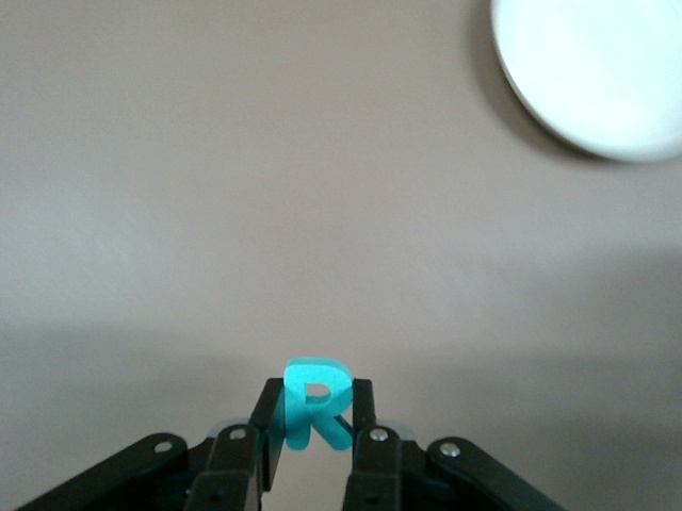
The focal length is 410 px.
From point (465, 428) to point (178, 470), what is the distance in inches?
9.37

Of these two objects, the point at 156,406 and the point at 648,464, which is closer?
the point at 156,406

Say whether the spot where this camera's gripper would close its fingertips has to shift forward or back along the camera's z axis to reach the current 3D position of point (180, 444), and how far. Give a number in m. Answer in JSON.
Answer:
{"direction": "back", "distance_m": 0.053}

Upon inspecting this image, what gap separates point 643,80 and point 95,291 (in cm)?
43.1

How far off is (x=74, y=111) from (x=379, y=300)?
259 mm

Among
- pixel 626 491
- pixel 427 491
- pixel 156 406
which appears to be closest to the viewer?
pixel 427 491

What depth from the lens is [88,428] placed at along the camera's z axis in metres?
0.272

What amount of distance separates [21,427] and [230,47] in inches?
11.87

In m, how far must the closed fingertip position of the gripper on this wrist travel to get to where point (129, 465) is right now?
0.077

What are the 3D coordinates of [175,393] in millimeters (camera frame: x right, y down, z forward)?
(-115, 91, 279)

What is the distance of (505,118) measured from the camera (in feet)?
1.055

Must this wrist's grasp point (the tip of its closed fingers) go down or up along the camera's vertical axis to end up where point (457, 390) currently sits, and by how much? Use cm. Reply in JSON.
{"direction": "down", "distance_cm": 3.2}

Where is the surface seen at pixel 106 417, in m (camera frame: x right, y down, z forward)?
(-0.159, 0.106, 0.274)

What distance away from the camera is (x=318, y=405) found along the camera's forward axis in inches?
5.59

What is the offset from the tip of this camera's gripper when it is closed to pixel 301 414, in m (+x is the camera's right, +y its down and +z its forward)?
(-0.005, -0.009, -0.022)

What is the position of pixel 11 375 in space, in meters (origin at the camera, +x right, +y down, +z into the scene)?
(-0.221, 0.076, 0.272)

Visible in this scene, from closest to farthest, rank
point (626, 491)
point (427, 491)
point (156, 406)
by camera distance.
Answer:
point (427, 491), point (156, 406), point (626, 491)

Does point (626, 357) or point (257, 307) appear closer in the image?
point (257, 307)

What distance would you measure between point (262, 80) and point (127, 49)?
0.334ft

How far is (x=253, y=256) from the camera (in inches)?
11.59

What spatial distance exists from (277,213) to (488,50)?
0.696 ft

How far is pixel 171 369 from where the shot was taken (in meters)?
0.281

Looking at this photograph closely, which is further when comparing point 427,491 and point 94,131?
point 94,131

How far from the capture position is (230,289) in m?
0.290

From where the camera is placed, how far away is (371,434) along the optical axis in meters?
0.118

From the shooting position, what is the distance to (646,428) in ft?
1.005

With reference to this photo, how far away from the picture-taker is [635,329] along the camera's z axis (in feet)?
1.029
